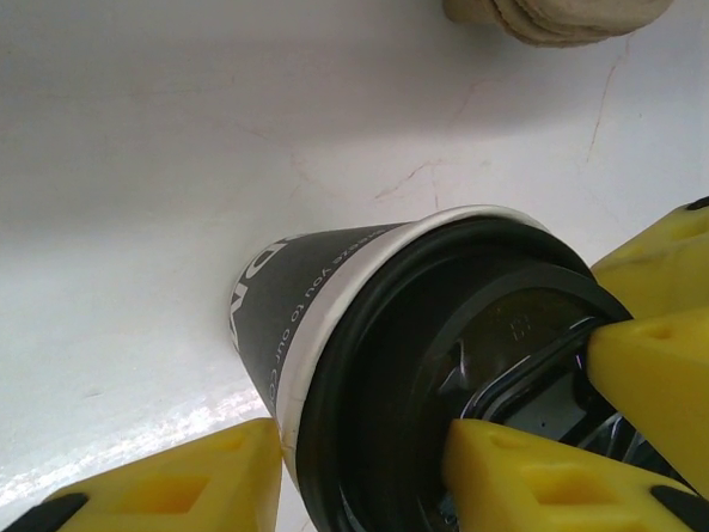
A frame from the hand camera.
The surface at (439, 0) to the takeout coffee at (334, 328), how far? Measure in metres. Approximately 0.200 metres.
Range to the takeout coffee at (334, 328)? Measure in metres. Approximately 0.093 metres.
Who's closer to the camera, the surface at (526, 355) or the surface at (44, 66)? The surface at (526, 355).
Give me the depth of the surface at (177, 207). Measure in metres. Approximately 0.179 metres.
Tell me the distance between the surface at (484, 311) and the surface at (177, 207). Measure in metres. Approximately 0.130 metres.
